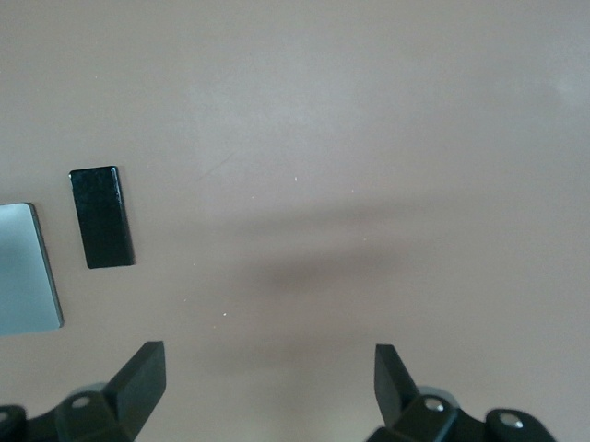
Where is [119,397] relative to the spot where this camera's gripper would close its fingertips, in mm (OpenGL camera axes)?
(-46, 4, 51)

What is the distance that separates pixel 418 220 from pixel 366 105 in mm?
197

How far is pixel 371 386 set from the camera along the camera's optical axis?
0.616 m

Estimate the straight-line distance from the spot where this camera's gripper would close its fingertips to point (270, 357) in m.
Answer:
0.474

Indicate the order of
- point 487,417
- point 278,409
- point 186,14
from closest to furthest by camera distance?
point 487,417 < point 186,14 < point 278,409

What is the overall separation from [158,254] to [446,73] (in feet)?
1.723

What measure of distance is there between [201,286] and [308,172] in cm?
25.3

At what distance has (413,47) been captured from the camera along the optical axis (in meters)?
0.520

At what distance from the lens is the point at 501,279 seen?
1.916ft

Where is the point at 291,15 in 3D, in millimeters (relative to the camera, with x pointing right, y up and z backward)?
(-8, 300, -511)

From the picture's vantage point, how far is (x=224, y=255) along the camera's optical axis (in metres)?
0.572

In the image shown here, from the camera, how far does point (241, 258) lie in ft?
1.881

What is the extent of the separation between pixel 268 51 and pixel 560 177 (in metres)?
0.492

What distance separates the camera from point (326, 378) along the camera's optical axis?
0.613 m

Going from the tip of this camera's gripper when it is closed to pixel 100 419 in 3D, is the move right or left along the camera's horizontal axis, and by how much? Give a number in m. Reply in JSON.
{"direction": "left", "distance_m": 0.046}

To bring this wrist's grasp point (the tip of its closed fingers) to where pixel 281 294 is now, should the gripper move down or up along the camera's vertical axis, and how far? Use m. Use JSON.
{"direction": "down", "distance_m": 0.058}

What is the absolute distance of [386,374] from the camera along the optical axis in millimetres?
128

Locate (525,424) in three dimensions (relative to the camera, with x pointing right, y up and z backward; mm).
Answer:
(60, -53, -93)

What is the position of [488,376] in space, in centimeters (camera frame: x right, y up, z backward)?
(33.2, -26.8, -61.5)

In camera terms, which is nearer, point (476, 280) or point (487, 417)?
point (487, 417)

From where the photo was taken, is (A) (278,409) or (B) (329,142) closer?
(B) (329,142)

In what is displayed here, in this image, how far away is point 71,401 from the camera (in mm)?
108

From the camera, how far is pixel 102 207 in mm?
553

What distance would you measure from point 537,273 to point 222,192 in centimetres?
52.9

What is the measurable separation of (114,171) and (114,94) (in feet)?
0.377

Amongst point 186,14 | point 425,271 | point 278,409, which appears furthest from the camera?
point 278,409

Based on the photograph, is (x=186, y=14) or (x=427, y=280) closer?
(x=186, y=14)
